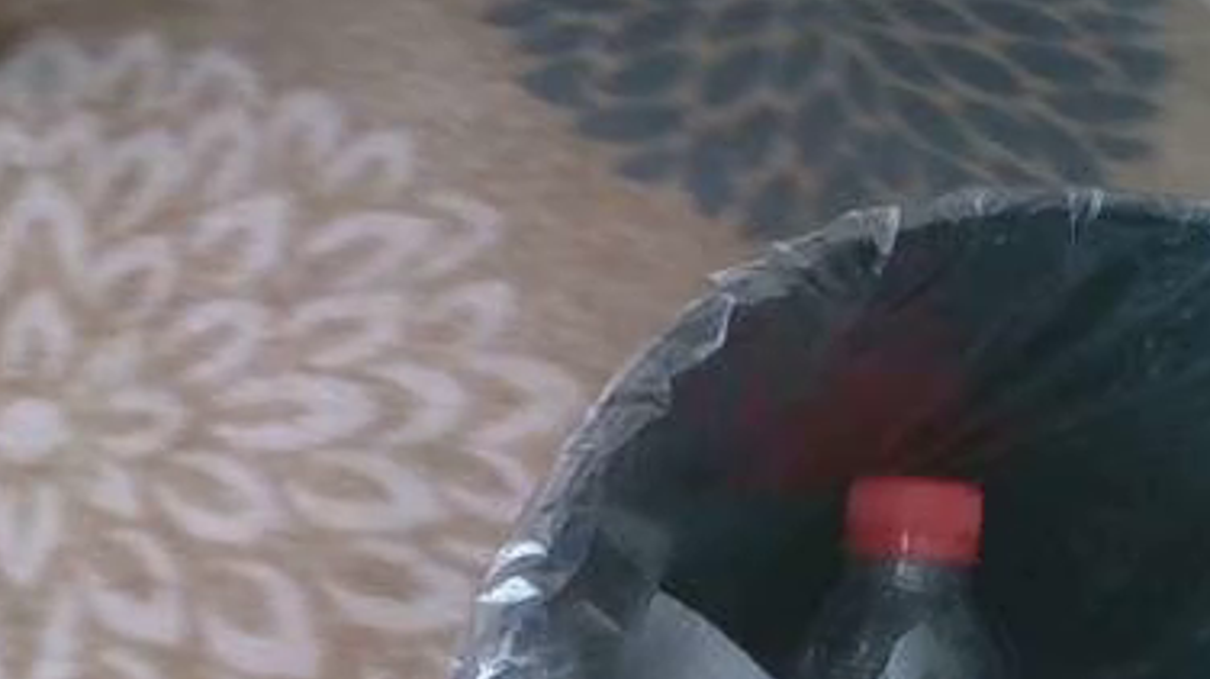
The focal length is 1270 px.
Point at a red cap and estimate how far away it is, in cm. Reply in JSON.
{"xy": [902, 519], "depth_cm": 24.6}
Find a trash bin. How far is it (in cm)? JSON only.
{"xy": [1185, 394], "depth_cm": 22.7}
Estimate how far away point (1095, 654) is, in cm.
25.6
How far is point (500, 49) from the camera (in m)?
0.643
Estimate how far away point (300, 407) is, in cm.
53.4
